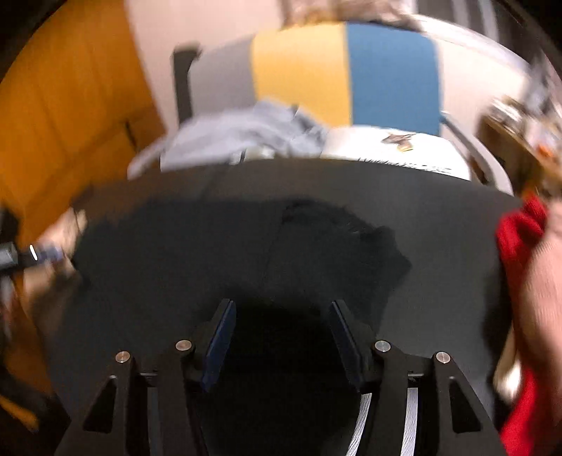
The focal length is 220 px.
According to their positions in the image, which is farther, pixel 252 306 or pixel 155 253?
pixel 155 253

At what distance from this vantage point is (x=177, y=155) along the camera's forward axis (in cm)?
71.9

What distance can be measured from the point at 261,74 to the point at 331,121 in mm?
355

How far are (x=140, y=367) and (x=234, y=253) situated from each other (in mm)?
177

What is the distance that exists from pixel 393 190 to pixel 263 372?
0.272 meters

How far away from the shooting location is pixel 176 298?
208 millimetres

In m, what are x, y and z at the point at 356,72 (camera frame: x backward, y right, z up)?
(-0.572, 0.282, 0.642)

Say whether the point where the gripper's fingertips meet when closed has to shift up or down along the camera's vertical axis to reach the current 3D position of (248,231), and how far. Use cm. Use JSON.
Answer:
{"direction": "up", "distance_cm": 5.4}

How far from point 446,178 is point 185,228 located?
0.420m

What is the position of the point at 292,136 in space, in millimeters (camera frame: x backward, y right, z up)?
(-667, 41, 370)

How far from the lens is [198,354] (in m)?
0.074

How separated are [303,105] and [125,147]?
1086 mm

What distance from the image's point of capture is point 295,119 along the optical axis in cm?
67.9

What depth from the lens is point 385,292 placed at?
0.586ft

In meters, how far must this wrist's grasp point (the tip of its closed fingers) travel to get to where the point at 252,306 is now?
0.067

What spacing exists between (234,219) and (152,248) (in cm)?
12.9

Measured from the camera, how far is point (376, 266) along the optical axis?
0.645 ft

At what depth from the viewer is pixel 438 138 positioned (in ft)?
1.615

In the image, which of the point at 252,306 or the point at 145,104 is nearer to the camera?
the point at 252,306

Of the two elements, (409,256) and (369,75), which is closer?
(409,256)

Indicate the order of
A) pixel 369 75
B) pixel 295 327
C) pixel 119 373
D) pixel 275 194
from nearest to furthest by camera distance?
pixel 119 373
pixel 295 327
pixel 275 194
pixel 369 75

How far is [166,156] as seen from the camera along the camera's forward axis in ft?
2.448

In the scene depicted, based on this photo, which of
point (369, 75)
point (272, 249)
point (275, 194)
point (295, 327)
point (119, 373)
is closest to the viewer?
point (119, 373)

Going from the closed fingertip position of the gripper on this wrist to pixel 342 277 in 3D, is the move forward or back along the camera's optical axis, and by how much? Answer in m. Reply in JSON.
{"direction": "forward", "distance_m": 0.064}

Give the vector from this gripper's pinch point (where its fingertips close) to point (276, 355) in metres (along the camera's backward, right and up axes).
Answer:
(-0.025, -0.004, -0.049)

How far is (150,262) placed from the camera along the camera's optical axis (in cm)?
25.5

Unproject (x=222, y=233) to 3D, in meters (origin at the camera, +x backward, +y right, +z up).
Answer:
(-0.264, -0.071, 0.016)
